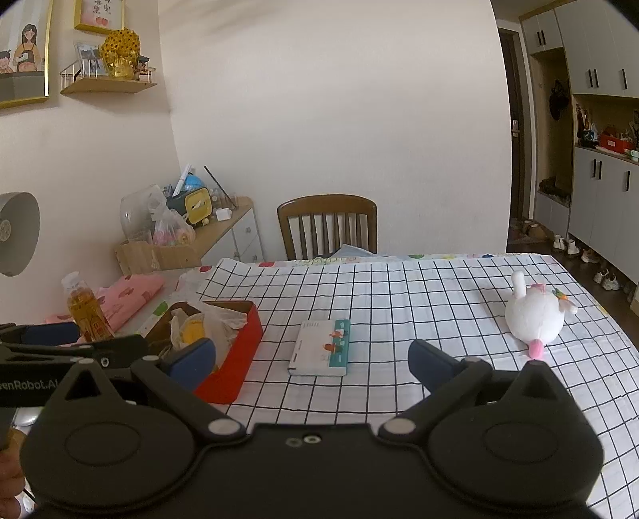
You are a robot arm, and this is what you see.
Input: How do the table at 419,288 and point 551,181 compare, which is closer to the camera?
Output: table at 419,288
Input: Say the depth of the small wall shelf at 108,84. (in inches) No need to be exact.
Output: 27
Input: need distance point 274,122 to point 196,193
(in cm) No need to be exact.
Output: 47
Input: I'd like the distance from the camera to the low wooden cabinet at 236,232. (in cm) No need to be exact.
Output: 116
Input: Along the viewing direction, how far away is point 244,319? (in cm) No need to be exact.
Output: 46
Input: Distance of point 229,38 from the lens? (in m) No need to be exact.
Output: 1.02
